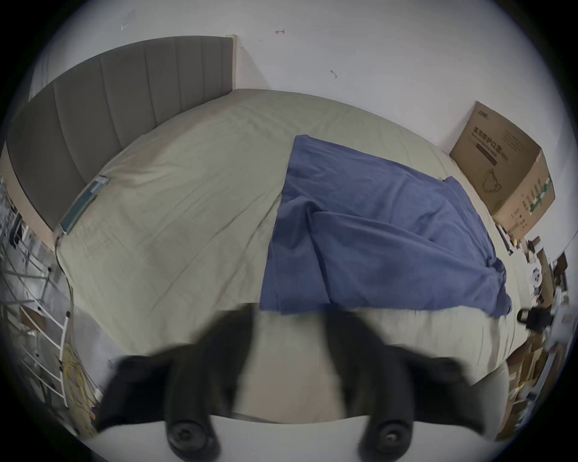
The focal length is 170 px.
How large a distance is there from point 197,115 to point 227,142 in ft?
0.994

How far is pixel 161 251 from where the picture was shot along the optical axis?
0.169 meters

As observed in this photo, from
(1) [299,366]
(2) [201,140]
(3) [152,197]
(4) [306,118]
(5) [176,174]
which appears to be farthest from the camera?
(4) [306,118]

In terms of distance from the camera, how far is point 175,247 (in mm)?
175

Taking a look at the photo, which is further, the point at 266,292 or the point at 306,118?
the point at 306,118

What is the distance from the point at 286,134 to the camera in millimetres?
374

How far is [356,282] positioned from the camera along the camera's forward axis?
6.70 inches

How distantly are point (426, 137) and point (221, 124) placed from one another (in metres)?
1.180

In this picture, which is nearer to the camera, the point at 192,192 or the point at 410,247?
the point at 410,247

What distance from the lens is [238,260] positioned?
178 millimetres

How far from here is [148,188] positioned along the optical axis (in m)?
0.227

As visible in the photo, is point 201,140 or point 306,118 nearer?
point 201,140

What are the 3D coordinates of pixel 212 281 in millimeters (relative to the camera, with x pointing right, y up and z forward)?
(-79, -51, 160)

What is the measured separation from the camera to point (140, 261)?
0.508 ft

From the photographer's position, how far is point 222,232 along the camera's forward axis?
197mm

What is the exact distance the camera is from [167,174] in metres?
0.251

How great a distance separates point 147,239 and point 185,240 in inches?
2.35

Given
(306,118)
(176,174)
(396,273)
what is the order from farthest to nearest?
(306,118) > (176,174) > (396,273)

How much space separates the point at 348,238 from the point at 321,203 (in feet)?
0.233

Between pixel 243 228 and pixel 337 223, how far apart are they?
117 mm

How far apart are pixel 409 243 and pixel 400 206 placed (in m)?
0.097

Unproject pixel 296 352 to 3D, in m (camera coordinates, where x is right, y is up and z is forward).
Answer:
(0.007, -0.112, 0.134)

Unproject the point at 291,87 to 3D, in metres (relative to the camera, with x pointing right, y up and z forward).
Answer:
(0.014, 0.846, 0.767)
